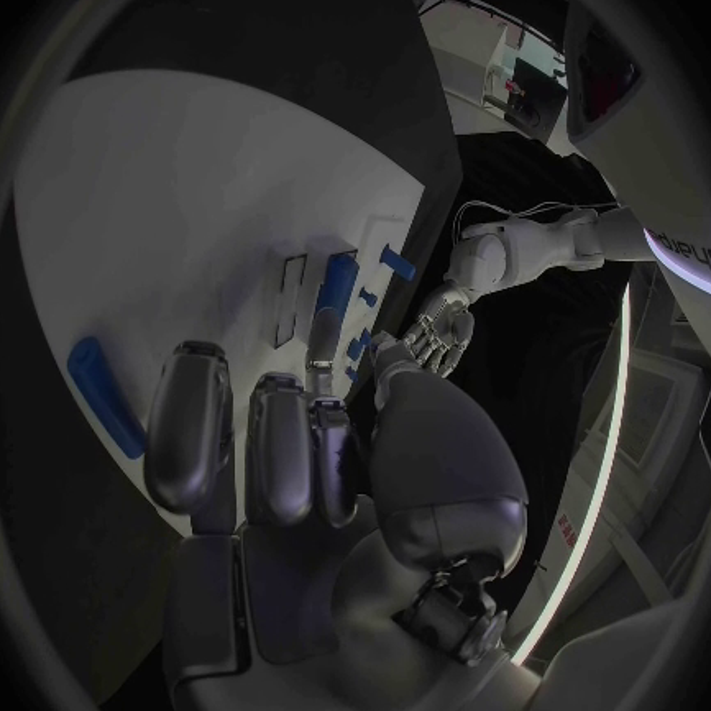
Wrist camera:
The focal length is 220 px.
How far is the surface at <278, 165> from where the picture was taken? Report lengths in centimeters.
8.9 centimeters
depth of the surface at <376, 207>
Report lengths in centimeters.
20.3 centimeters
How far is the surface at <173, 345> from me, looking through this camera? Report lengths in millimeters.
81 millimeters
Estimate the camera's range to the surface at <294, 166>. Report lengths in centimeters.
9.8 centimeters
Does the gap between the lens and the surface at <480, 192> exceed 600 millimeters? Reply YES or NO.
YES
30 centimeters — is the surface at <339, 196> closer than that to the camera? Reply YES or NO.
YES
